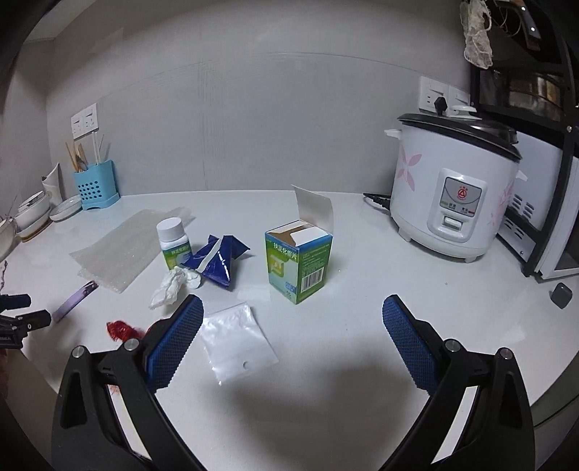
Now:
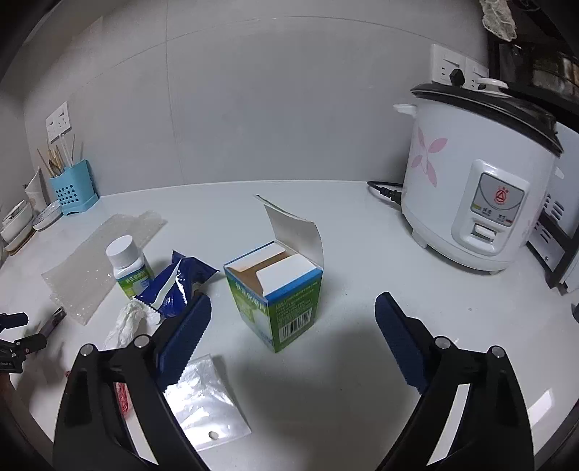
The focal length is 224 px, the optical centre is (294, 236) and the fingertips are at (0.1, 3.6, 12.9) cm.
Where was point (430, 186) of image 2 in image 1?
[410, 190]
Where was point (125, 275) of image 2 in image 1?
[171, 247]
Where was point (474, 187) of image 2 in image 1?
[441, 188]
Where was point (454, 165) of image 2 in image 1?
[427, 173]
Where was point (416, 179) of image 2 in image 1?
[400, 187]
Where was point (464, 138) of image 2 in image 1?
[434, 153]
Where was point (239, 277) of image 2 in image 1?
[278, 237]
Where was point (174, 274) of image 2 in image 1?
[215, 247]
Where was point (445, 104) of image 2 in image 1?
[421, 129]
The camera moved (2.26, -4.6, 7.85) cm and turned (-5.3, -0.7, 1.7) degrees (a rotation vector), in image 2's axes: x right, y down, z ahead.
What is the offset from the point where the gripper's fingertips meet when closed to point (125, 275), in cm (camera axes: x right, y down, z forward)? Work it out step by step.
In image 1: (171, 247)
Lens distortion: too large to triangulate
Estimated depth ≈ 18.2 cm
Right of the camera ≈ -17.9 cm
Down from the camera ≈ 4.1 cm
From the fingertips = (right, down, depth) - fingertips = (-17.9, 4.1, 18.2) - (0.1, 3.6, 12.9) = (-18.0, 0.5, 5.3) cm
Would closing now pinch that exact spot? no
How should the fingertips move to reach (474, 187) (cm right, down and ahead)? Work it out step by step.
In image 1: (441, 188)
Lens distortion: too large to triangulate
Estimated depth ≈ 16.8 cm
Right of the camera ≈ 18.1 cm
Down from the camera ≈ -4.9 cm
From the fingertips = (right, down, depth) - fingertips = (18.1, -4.9, 16.8) - (0.1, 3.6, 12.9) = (18.0, -8.5, 3.9) cm
Would closing now pinch that exact spot? no
